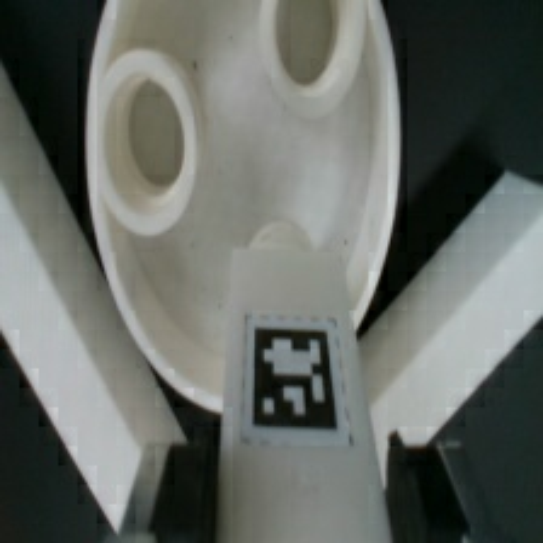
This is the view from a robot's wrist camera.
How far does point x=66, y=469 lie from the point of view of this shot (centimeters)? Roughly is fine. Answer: Roughly 17 centimeters.
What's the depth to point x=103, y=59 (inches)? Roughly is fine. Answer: Roughly 5 inches.
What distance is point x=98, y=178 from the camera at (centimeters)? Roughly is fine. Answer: Roughly 13 centimeters.
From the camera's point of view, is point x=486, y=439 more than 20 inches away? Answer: No.
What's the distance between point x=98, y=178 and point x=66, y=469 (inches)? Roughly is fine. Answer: Roughly 3 inches.
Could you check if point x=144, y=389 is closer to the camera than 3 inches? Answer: No.
